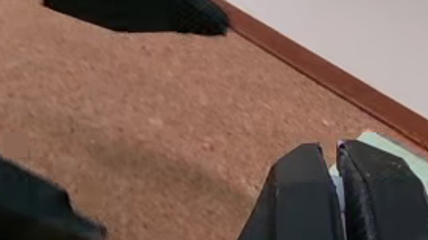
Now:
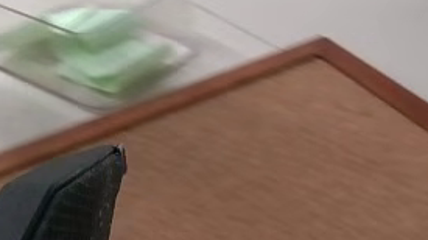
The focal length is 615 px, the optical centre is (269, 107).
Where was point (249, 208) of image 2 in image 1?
[32, 87]
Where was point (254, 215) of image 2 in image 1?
[37, 94]
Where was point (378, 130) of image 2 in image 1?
hidden
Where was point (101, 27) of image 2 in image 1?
out of view
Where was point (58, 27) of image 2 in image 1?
out of view
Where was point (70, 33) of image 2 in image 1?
out of view
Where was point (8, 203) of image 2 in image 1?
on the gripper
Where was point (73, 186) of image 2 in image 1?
on the gripper
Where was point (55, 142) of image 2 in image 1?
out of view
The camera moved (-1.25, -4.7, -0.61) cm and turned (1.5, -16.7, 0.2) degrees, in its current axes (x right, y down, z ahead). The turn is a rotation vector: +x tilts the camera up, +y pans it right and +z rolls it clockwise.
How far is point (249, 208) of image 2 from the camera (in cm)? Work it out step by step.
Match in image 1: (32, 87)
Lens distortion: small
Without the rotation = (32, 87) rotated by (-1.5, 16.7, -0.2) degrees = (222, 104)
Parallax in y = 104 - 208 = -104 px
Pixels from centre = 104 - 107 = -3 px
Depth = (focal length × move down - pixels from centre × move ahead) / parallax = (615 × (-4.7) - (-3) × (-0.61)) / (-104) = (-2890.5 - 1.83) / (-104) = -2892.33 / (-104) = 27.8 cm
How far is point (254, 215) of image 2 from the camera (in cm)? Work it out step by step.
Match in image 1: (37, 94)
Lens distortion: small
Without the rotation = (37, 94) rotated by (-1.5, 16.7, -0.2) degrees = (226, 111)
Parallax in y = 111 - 215 = -104 px
Pixels from centre = 111 - 107 = 4 px
Depth = (focal length × move down - pixels from centre × move ahead) / parallax = (615 × (-4.7) - 4 × (-0.61)) / (-104) = (-2890.5 - (-2.44)) / (-104) = -2888.06 / (-104) = 27.8 cm
